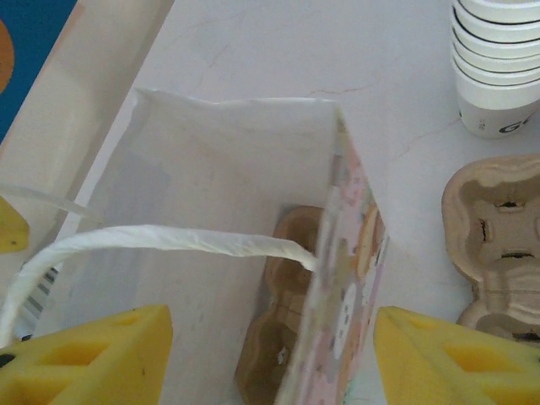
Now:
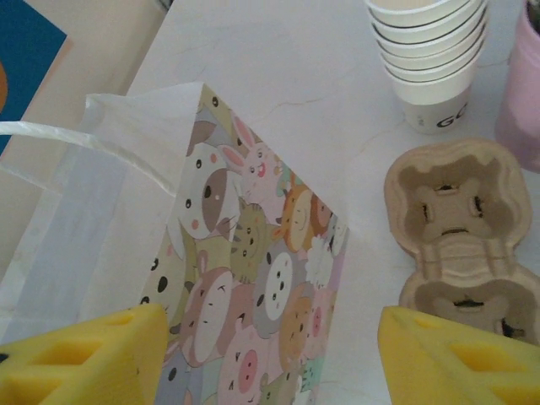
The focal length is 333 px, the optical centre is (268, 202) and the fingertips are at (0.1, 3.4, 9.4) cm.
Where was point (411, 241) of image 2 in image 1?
[472, 266]
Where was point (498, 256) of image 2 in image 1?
out of view
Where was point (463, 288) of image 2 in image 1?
[532, 325]
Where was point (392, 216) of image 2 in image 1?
[452, 236]
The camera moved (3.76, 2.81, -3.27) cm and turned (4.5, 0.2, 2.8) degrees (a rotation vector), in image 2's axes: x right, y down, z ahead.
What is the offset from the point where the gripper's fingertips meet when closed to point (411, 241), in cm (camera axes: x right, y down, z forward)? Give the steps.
In image 1: (472, 266)
Lens distortion: small
Corrected for the turn = (472, 266) rotated by (-4.5, -0.2, -2.8) degrees = (477, 283)
Shift in x = 477 - 411 = 66 px
Pixels from centre = 477 - 268 = 209 px
Depth = (focal length * move right - pixels from centre * move ahead) / shift = (333 * 3.76 - 209 * (-3.27)) / 66 = (1252.08 - (-683.43)) / 66 = 1935.51 / 66 = 29.3 cm
Right of the camera = (x - centre x) * depth / focal length = (411 - 268) * 29.3 / 333 = 12.6 cm
Down from the camera = (y - centre y) * depth / focal length = (241 - 202) * 29.3 / 333 = 3.4 cm
From the fingertips = (right, down, depth) - fingertips = (12.6, 3.4, 29.3) - (0.1, 3.4, 9.4) = (12.5, 0.0, 19.9) cm
Between the fingers? no
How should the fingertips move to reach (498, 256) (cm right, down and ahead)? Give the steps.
In image 1: out of view, so can't triangulate
Estimated depth: about 25.0 cm
Right of the camera: about 17.5 cm
Down from the camera: about 4.1 cm
From the fingertips = (right, down, depth) - fingertips = (17.5, 4.1, 25.0) - (0.1, 3.4, 9.4) = (17.4, 0.7, 15.6) cm
Between the fingers? no
